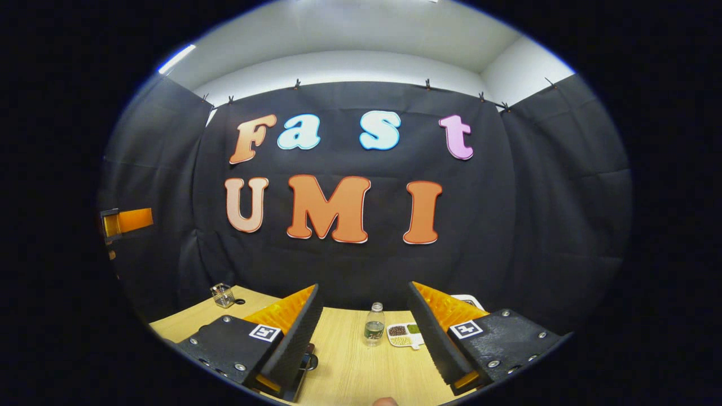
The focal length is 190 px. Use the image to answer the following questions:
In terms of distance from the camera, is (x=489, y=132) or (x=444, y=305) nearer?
(x=444, y=305)

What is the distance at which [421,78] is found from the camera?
76.4 centimetres

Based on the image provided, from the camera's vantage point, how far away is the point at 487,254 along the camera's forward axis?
63.9 centimetres

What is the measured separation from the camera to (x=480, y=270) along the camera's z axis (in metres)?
0.637

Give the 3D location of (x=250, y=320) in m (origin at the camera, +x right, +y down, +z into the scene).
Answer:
(-0.064, 0.073, 0.067)

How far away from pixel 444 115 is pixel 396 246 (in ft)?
2.398

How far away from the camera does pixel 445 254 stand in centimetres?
66.6

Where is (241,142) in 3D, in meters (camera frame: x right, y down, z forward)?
(-0.583, -0.362, 0.668)

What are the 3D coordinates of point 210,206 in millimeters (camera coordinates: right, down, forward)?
(-733, -7, 635)

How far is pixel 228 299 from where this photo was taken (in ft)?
1.511

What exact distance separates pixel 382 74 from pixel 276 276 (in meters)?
1.342

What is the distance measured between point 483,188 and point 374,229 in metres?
0.534

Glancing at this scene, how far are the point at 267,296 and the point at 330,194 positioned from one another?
1.951 ft

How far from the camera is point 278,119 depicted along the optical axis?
0.682 m

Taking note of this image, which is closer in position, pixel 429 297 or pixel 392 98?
pixel 429 297

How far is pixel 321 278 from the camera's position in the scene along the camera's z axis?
0.669 meters

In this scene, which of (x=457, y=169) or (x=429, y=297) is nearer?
(x=429, y=297)

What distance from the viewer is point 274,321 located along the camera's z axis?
73mm

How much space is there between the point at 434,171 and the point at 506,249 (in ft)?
1.854

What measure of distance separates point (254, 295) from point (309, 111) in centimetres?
98.8

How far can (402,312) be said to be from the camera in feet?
1.957
